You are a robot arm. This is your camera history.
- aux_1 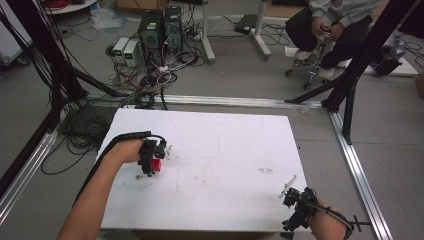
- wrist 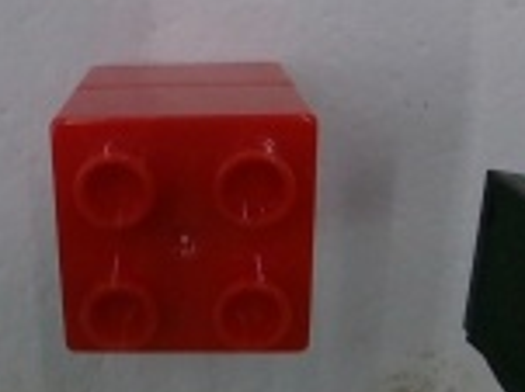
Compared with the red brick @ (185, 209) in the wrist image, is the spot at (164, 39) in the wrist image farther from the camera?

Yes.

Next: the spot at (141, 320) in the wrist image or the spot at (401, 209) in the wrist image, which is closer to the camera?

spot at (141, 320) in the wrist image

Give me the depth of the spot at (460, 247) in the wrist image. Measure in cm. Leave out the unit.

14.1

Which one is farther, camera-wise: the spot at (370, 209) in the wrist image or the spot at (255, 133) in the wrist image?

spot at (370, 209) in the wrist image

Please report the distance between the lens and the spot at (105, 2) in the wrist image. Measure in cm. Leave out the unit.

12.1

